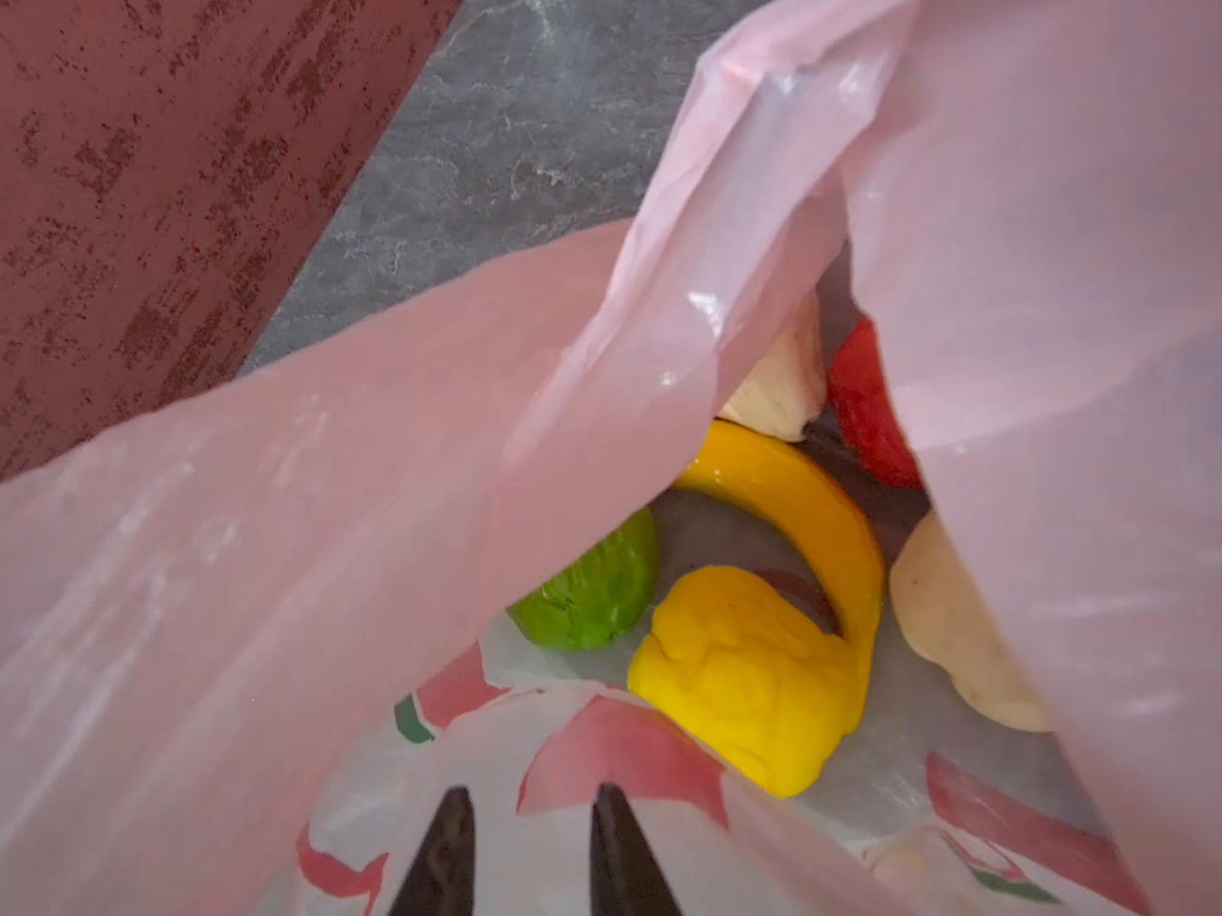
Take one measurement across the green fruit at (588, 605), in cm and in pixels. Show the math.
Actual span: about 5.7 cm
Opposite edges: (536, 645), (660, 552)
Span in the image = sqrt((660 - 536)^2 + (645 - 552)^2) = 155 px
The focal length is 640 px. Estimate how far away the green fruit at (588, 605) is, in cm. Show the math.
Depth = focal length * actual span / span in the image = 640 * 5.7 / 155 = 23.5 cm
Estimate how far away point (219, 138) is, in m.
0.43
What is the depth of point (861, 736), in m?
0.23
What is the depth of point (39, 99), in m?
0.35
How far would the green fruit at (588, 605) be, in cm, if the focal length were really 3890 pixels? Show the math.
Depth = focal length * actual span / span in the image = 3890 * 5.7 / 155 = 143.1 cm
